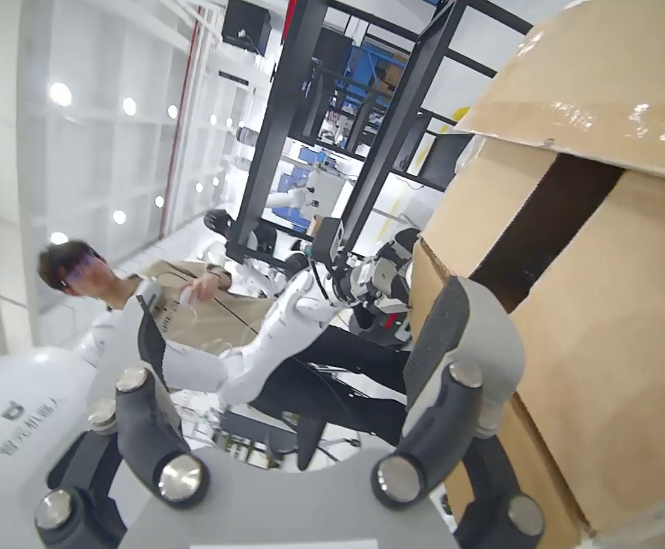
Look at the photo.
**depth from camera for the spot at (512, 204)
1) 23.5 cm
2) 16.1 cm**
1) 23.5 cm

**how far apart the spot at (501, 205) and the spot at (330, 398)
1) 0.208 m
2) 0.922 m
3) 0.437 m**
2) 0.922 m

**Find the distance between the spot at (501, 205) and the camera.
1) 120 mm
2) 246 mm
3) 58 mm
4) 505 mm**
2) 246 mm

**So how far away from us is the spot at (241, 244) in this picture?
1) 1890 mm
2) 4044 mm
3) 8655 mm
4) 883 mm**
4) 883 mm

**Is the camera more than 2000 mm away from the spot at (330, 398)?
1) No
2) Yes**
1) No

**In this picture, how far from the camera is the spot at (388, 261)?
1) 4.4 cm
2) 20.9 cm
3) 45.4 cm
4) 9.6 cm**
3) 45.4 cm

